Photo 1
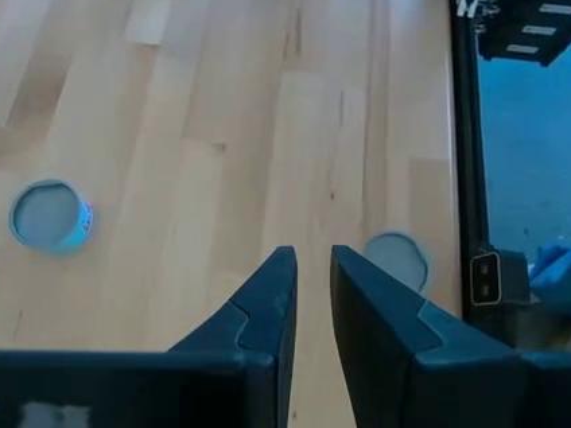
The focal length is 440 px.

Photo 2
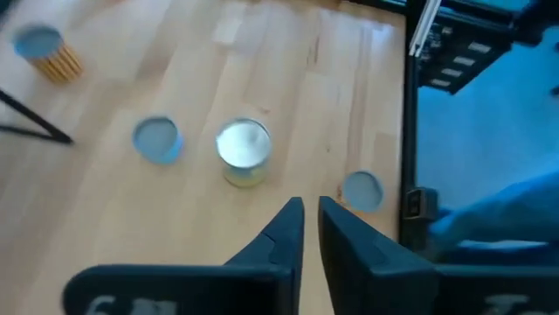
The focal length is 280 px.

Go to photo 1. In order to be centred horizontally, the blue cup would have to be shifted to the right.
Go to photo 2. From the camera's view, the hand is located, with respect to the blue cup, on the right.
